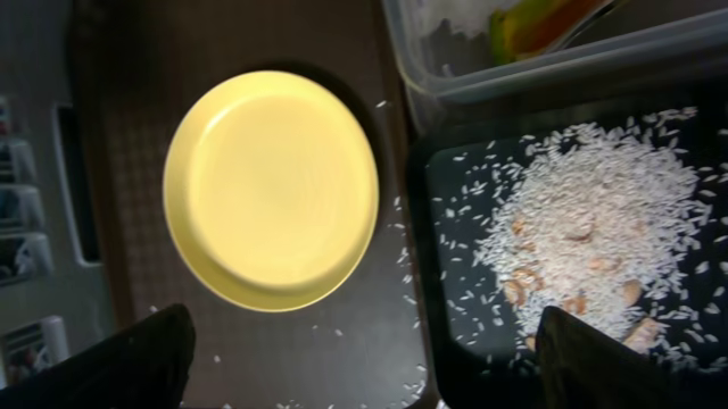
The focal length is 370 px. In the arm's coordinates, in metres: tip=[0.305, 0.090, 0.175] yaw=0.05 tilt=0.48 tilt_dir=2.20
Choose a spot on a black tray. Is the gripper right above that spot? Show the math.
Black tray: pixel (479, 384)
Spot straight below the gripper: (430, 243)
Error right in the image ~ 0.037 m
Error up in the image ~ -0.101 m
Image right, in the arm's axes = (cos(yaw), sin(yaw)) = (cos(0.05), sin(0.05)) = (0.999, 0.050)
Image up, in the arm's axes = (-sin(yaw), cos(yaw)) = (-0.050, 0.999)
Move = error right * image right + error up * image up = 0.037 * (0.999, 0.050) + (-0.101) * (-0.050, 0.999) = (0.042, -0.099) m
Goal = tip + move = (0.305, 0.090) + (0.042, -0.099) = (0.347, -0.009) m
Distance to move = sqrt(0.042**2 + (-0.099)**2) = 0.108 m
Lined up (within 0.02 m)? 0.108 >= 0.02, so no
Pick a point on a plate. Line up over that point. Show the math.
Plate: pixel (271, 189)
Spot straight below the gripper: (430, 243)
Error right in the image ~ -0.127 m
Error up in the image ~ 0.039 m
Image right, in the arm's axes = (cos(yaw), sin(yaw)) = (cos(0.05), sin(0.05)) = (0.999, 0.050)
Image up, in the arm's axes = (-sin(yaw), cos(yaw)) = (-0.050, 0.999)
Move = error right * image right + error up * image up = -0.127 * (0.999, 0.050) + 0.039 * (-0.050, 0.999) = (-0.129, 0.033) m
Goal = tip + move = (0.305, 0.090) + (-0.129, 0.033) = (0.176, 0.123) m
Distance to move = sqrt((-0.129)**2 + 0.033**2) = 0.133 m
Lined up already (within 0.02 m)? 0.133 >= 0.02, so no
